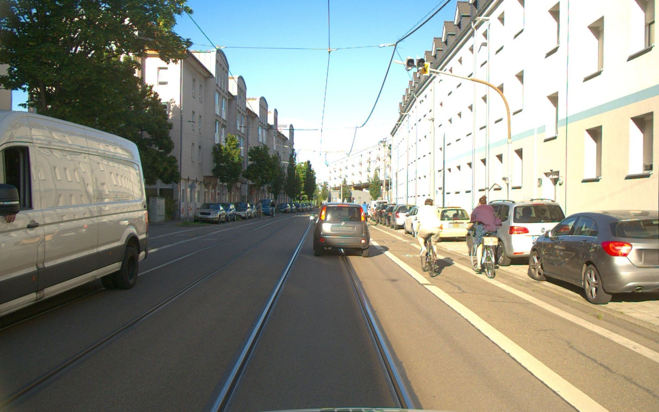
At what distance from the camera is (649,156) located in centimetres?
1463

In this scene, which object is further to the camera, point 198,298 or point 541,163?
point 541,163

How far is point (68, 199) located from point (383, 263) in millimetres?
9213

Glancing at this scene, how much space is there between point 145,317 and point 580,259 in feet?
23.6

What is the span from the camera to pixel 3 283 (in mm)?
5912

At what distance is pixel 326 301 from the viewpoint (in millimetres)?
8621

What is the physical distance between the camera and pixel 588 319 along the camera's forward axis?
8.03m

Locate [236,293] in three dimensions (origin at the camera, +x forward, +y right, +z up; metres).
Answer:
(9.41, -1.67, -1.47)

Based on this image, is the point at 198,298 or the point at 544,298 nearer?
the point at 198,298

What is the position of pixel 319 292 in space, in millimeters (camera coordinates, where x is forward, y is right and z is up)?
(9568, -266, -1482)

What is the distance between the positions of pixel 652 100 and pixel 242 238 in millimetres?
15880

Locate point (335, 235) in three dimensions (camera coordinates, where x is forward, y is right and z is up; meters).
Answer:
(15.48, 0.02, -0.87)

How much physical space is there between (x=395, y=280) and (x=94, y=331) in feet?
20.5

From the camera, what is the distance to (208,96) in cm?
5257

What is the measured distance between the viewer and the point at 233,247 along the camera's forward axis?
18.9 metres

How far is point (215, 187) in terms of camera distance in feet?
191

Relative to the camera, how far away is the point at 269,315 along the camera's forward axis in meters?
7.65

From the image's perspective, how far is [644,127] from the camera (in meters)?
14.8

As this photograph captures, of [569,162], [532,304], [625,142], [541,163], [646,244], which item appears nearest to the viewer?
[646,244]

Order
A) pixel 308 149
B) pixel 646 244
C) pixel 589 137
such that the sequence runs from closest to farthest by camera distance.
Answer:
pixel 646 244 → pixel 589 137 → pixel 308 149

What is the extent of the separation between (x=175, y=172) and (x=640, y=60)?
31.8m

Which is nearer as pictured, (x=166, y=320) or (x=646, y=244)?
(x=166, y=320)

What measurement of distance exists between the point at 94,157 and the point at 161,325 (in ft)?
9.82
